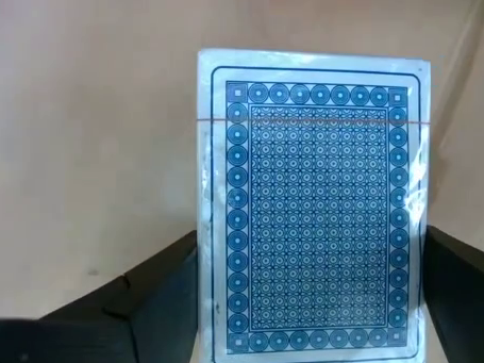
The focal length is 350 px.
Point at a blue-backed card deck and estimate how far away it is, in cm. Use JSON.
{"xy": [313, 118], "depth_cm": 9.6}
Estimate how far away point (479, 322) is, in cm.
7.4
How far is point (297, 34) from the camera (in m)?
0.129
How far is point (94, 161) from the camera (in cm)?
12.3
